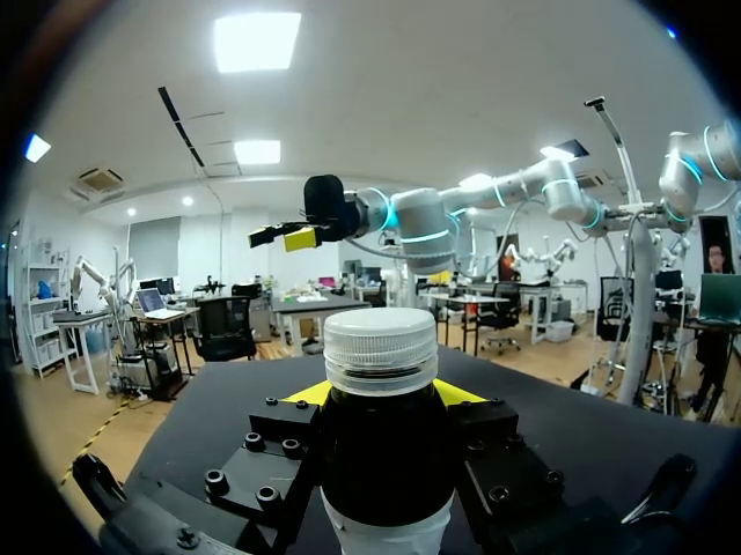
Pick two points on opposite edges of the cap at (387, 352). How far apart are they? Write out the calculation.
Physical span ≈ 4.5 cm
Edges: (323, 352), (437, 352)
Span in the image = 437 - 323 = 114 px
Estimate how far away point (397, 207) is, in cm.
45.8
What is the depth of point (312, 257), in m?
3.674
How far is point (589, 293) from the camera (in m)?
3.735
